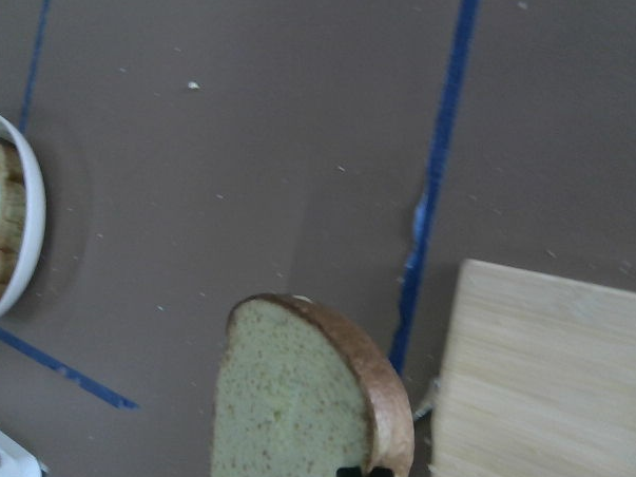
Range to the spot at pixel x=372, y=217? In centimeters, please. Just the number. 28.1
